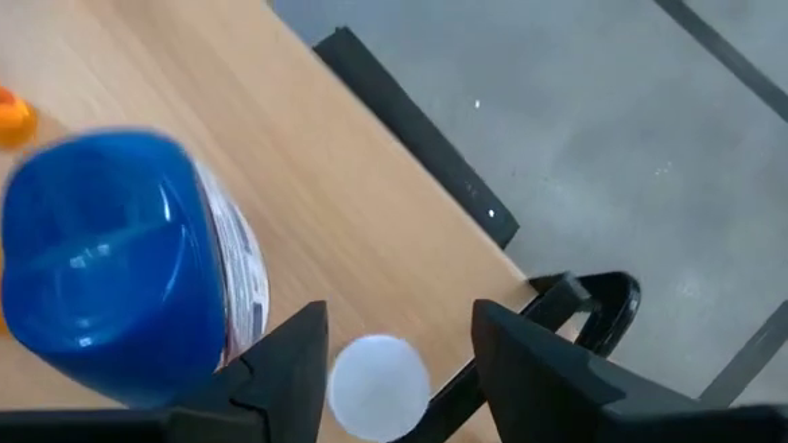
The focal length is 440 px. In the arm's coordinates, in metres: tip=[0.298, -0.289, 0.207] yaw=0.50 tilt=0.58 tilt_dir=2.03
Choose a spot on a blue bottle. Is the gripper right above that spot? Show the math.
Blue bottle: pixel (108, 263)
Where the gripper would land: (387, 325)
Error right in the picture ≈ -0.060 m
Error up in the picture ≈ 0.009 m
Picture right, in the arm's axes = (cos(yaw), sin(yaw)) = (cos(0.50), sin(0.50)) = (0.878, 0.479)
Picture up, in the arm's axes = (-sin(yaw), cos(yaw)) = (-0.479, 0.878)
Move = error right × picture right + error up × picture up = -0.060 × (0.878, 0.479) + 0.009 × (-0.479, 0.878) = (-0.057, -0.021) m
Target = tip + move = (0.298, -0.289) + (-0.057, -0.021) = (0.241, -0.310) m
Length of the move = √((-0.057)² + (-0.021)²) = 0.061 m
Lined up (within 0.02 m)? 0.061 ≥ 0.02, so no
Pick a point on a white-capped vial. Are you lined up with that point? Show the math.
White-capped vial: pixel (377, 384)
Where the gripper would land: (387, 325)
Error right in the picture ≈ -0.007 m
Error up in the picture ≈ -0.017 m
Picture right, in the arm's axes = (cos(yaw), sin(yaw)) = (cos(0.50), sin(0.50)) = (0.878, 0.479)
Picture up, in the arm's axes = (-sin(yaw), cos(yaw)) = (-0.479, 0.878)
Move = error right × picture right + error up × picture up = -0.007 × (0.878, 0.479) + (-0.017) × (-0.479, 0.878) = (0.002, -0.018) m
Target = tip + move = (0.298, -0.289) + (0.002, -0.018) = (0.300, -0.307) m
Length of the move = √(0.002² + (-0.018)²) = 0.018 m
Lined up (within 0.02 m)? 0.018 < 0.02, so yes
